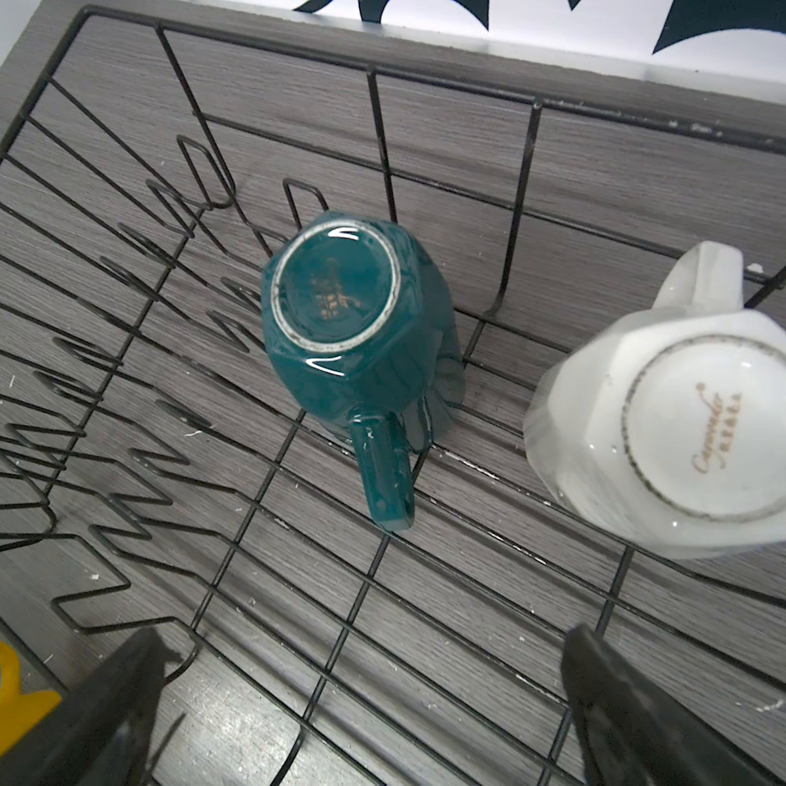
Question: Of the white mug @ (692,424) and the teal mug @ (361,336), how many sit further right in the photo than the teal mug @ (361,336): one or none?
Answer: one

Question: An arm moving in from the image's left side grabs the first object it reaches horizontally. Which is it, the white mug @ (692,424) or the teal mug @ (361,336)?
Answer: the teal mug

